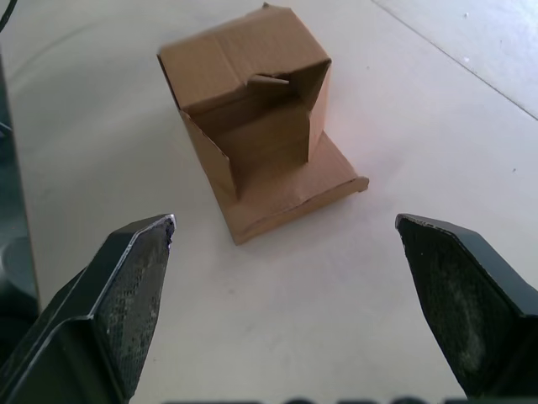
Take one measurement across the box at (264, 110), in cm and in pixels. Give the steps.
Actual span ≈ 13.7 cm
Opposite edges: (228, 23), (307, 212)
Span in pixels = √((307 - 228)² + (212 - 23)²) = 205 px
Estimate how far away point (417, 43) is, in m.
0.299
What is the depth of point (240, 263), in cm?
20.7
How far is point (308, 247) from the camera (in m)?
0.207
